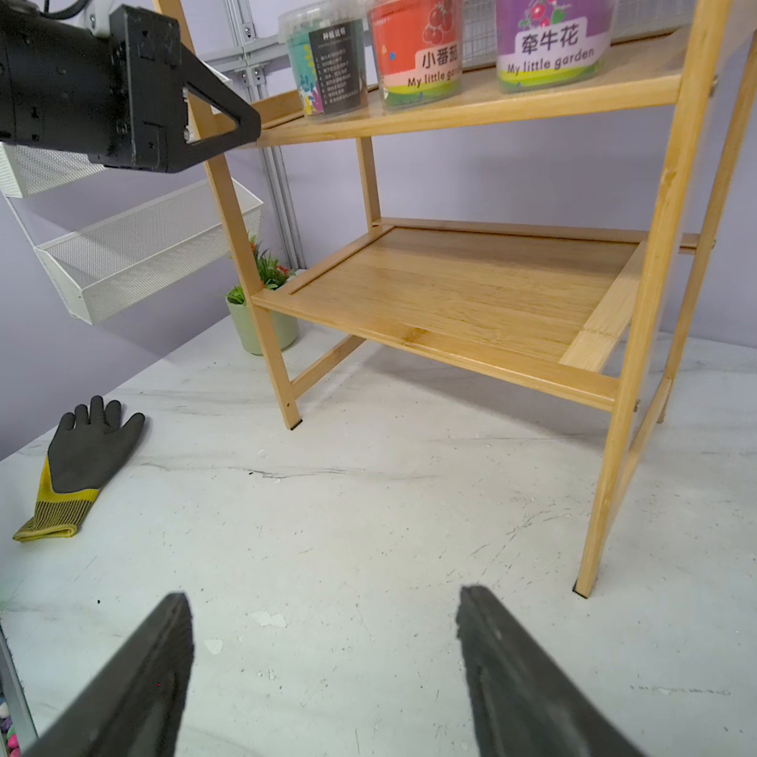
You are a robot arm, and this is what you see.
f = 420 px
The sideways and vertical offset from the gripper's axis to the red-labelled seed container at (415, 27) is 5.2 cm right and 14.4 cm up.
The bottom tier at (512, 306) sits 29.8 cm from the gripper's fingertips.
Depth-wise, along the approach, the red-labelled seed container at (415, 27) lies in front of the fingers by 24.6 cm.
